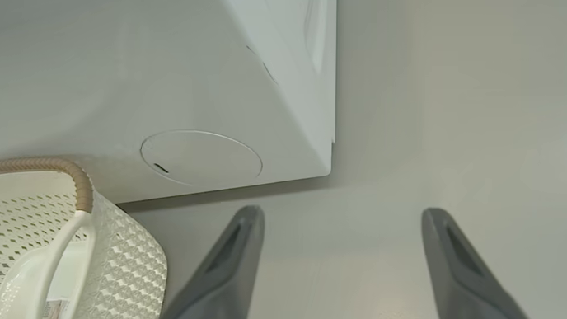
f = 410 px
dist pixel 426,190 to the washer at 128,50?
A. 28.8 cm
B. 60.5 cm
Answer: A
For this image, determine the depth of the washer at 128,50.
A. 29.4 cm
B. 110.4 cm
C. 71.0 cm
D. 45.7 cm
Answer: A
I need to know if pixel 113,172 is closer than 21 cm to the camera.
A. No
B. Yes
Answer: A
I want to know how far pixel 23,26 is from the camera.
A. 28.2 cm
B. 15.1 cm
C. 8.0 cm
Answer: A
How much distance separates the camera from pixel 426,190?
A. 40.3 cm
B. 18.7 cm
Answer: A
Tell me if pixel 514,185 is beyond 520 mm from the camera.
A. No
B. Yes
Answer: A
